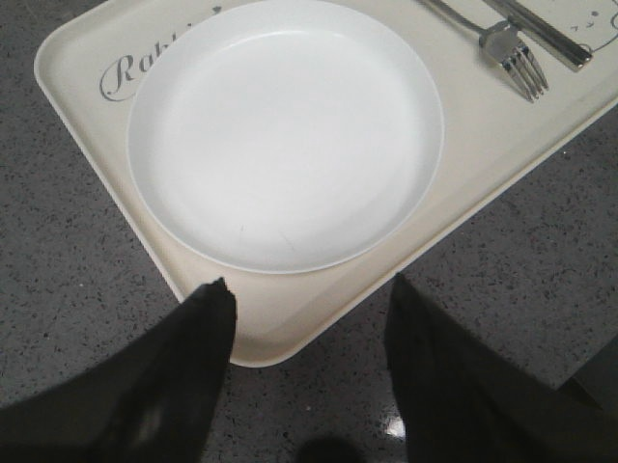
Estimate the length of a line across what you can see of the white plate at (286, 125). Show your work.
Physical span ~ 18.4 cm
Opposite edges: (127, 136), (442, 136)
Apparent span = 442 - 127 = 315 px
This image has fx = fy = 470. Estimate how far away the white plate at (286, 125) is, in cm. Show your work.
Distance from the camera = focal length * physical span / apparent span = 470 * 18.4 / 315 = 27.5 cm
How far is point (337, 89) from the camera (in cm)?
30.6
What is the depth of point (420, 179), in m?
0.27
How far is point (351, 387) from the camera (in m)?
0.24
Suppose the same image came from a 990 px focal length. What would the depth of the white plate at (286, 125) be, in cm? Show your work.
Distance from the camera = focal length * physical span / apparent span = 990 * 18.4 / 315 = 57.8 cm
